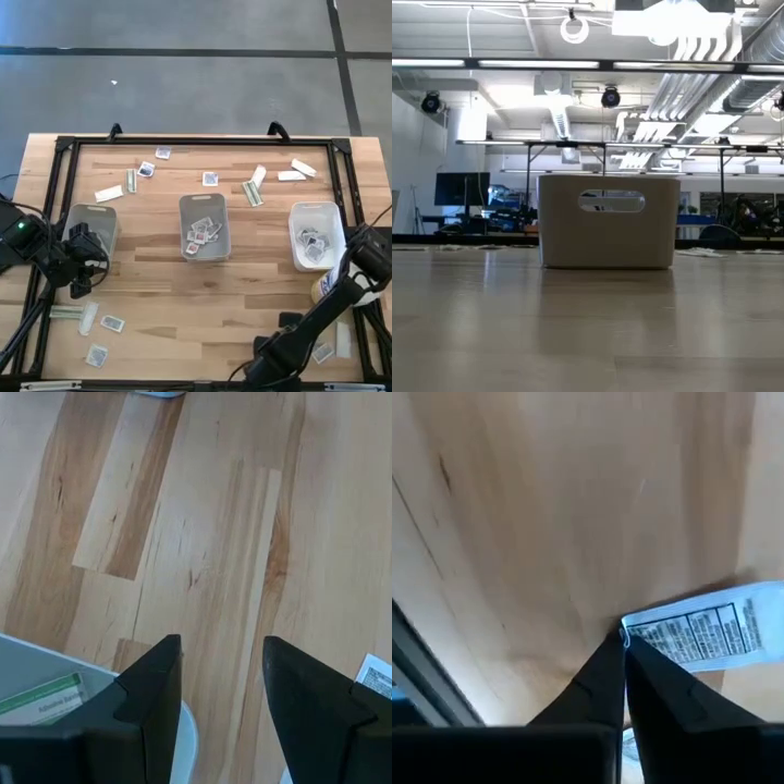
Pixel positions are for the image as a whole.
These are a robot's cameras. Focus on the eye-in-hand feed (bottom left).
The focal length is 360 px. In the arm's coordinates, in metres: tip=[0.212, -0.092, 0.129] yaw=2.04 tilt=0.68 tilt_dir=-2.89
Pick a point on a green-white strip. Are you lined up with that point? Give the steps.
Green-white strip: pixel (15, 703)
Spot straight below the gripper: (177, 682)
Offset right in the picture ≈ -0.098 m
Offset up in the picture ≈ -0.013 m
Picture right, in the arm's axes = (cos(yaw), sin(yaw)) = (cos(2.04), sin(2.04)) = (-0.452, 0.892)
Picture up, in the arm's axes = (-sin(yaw), cos(yaw)) = (-0.892, -0.452)
Move = offset right × picture right + offset up × picture up = -0.098 × (-0.452, 0.892) + (-0.013) × (-0.892, -0.452) = (0.056, -0.082) m
New position = tip + move = (0.212, -0.092) + (0.056, -0.082) = (0.268, -0.174) m
Distance to move = √(0.056² + (-0.082)²) = 0.099 m
Lined up (within 0.02 m)? 0.099 ≥ 0.02, so no
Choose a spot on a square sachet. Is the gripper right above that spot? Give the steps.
Square sachet: pixel (380, 680)
Spot straight below the gripper: (177, 682)
Offset right in the picture ≈ 0.139 m
Offset up in the picture ≈ 0.002 m
Picture right, in the arm's axes = (cos(yaw), sin(yaw)) = (cos(2.04), sin(2.04)) = (-0.452, 0.892)
Picture up, in the arm's axes = (-sin(yaw), cos(yaw)) = (-0.892, -0.452)
Move = offset right × picture right + offset up × picture up = 0.139 × (-0.452, 0.892) + 0.002 × (-0.892, -0.452) = (-0.065, 0.123) m
New position = tip + move = (0.212, -0.092) + (-0.065, 0.123) = (0.147, 0.031) m
Distance to move = √((-0.065)² + 0.123²) = 0.139 m
Lined up (within 0.02 m)? 0.139 ≥ 0.02, so no
